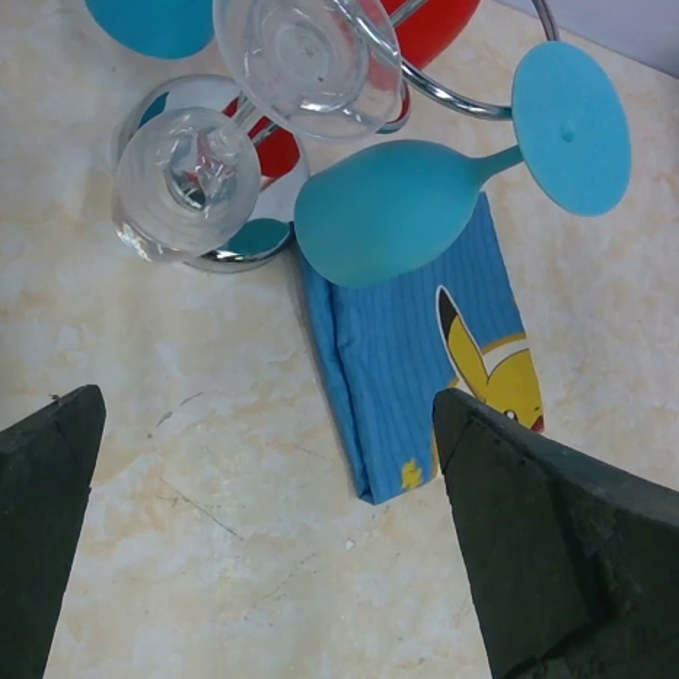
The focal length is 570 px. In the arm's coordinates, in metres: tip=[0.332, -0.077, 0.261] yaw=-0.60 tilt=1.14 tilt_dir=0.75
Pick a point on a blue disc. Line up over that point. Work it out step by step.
Blue disc: pixel (570, 121)
Spot straight below the gripper: (106, 435)
Offset right in the image: about 0.139 m
Offset up in the image: about 0.121 m
Image right, in the arm's axes = (cos(yaw), sin(yaw)) = (cos(-0.60), sin(-0.60)) = (0.825, -0.565)
Image up, in the arm's axes = (-sin(yaw), cos(yaw)) = (0.565, 0.825)
Move = offset right * image right + offset up * image up = 0.139 * (0.825, -0.565) + 0.121 * (0.565, 0.825) = (0.183, 0.021) m
Target = tip + move = (0.332, -0.077) + (0.183, 0.021) = (0.515, -0.056) m
Distance to move = sqrt(0.183^2 + 0.021^2) = 0.184 m
Lined up before the move (within 0.02 m)? 0.184 >= 0.02, so no
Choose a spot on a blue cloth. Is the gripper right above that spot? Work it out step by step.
Blue cloth: pixel (382, 350)
Spot straight below the gripper: (106, 435)
Offset right in the image: about 0.207 m
Offset up in the image: about 0.069 m
Image right, in the arm's axes = (cos(yaw), sin(yaw)) = (cos(-0.60), sin(-0.60)) = (0.825, -0.565)
Image up, in the arm's axes = (-sin(yaw), cos(yaw)) = (0.565, 0.825)
Move = offset right * image right + offset up * image up = 0.207 * (0.825, -0.565) + 0.069 * (0.565, 0.825) = (0.210, -0.060) m
Target = tip + move = (0.332, -0.077) + (0.210, -0.060) = (0.542, -0.137) m
Distance to move = sqrt(0.210^2 + (-0.060)^2) = 0.218 m
Lined up (within 0.02 m)? 0.218 >= 0.02, so no
